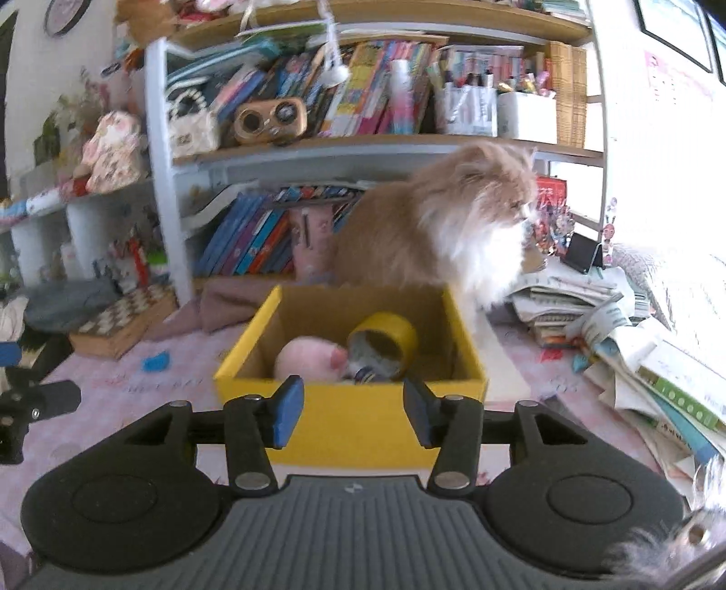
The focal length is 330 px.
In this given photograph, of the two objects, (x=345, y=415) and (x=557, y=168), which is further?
(x=557, y=168)

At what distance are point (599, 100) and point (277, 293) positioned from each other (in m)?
0.761

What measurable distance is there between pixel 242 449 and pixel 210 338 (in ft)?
1.881

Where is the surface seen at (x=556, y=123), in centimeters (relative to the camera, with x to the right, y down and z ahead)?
(44.0, -37.9, 54.9)

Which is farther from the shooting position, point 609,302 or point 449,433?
point 609,302

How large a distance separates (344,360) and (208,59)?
0.636 meters

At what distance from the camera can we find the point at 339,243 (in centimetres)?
53.9

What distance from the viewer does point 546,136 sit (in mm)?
525

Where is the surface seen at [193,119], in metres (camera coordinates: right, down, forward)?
(-0.319, -0.372, 0.567)

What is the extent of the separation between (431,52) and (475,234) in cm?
45.1

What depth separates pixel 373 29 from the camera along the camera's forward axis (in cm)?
51.3

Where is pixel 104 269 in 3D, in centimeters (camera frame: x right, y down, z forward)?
(-76.5, -10.0, 84.8)

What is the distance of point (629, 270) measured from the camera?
70.2 cm

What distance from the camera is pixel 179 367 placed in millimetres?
504

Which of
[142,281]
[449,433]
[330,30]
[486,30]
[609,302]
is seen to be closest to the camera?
[449,433]

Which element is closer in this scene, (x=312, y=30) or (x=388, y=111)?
(x=312, y=30)

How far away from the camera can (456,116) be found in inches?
20.67

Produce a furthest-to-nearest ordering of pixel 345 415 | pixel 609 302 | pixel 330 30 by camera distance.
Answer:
pixel 330 30
pixel 609 302
pixel 345 415

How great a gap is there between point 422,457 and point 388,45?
720mm

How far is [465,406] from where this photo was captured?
0.085 meters

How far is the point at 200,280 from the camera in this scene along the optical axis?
74.5 centimetres

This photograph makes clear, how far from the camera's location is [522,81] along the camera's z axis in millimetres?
482

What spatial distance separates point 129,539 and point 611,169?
0.823 meters
